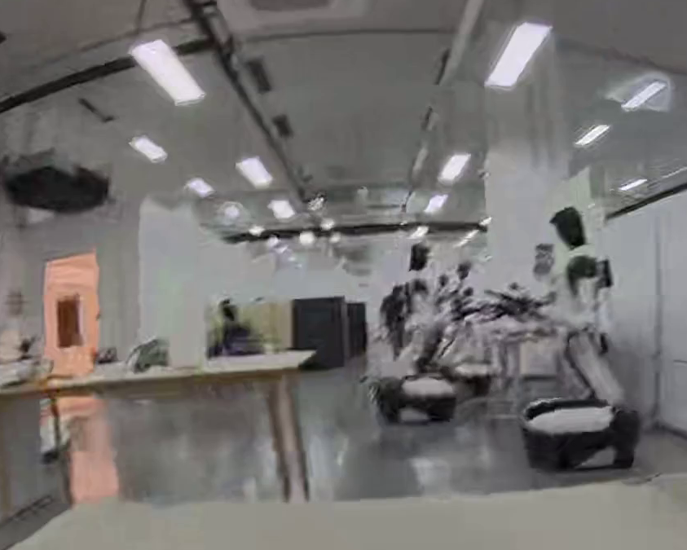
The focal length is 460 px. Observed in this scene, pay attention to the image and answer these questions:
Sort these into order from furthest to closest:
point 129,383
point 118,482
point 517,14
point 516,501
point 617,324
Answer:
point 517,14 > point 617,324 > point 118,482 > point 129,383 > point 516,501

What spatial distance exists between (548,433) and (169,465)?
8.668ft

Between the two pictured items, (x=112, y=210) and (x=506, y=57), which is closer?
(x=506, y=57)

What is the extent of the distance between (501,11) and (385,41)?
1.756 meters

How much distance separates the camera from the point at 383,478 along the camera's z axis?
2536mm

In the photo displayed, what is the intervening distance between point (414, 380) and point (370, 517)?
2.941m

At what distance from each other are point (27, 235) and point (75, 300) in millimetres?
1628

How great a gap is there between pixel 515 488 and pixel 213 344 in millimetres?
5137

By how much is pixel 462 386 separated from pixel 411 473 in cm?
228.9

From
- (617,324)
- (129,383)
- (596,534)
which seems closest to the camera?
(596,534)

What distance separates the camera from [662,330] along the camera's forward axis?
291.5 cm

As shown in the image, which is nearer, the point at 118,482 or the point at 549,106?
the point at 118,482

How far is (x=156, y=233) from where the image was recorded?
7.315 metres

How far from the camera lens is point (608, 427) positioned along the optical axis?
85.44 inches

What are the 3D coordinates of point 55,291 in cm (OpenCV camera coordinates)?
(-484.8, -1.7, 702.3)

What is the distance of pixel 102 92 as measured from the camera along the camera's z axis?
714.9 cm

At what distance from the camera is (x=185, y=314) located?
2086 millimetres

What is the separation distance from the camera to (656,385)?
2920mm

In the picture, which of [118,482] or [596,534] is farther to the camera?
[118,482]

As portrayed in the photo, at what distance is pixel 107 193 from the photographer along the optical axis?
7089 mm

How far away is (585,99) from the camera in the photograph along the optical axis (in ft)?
23.861

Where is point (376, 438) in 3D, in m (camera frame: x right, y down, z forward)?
(0.243, 1.276, 3.462)

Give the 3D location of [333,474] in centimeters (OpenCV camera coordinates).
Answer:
(-8.1, 121.8, 267.2)
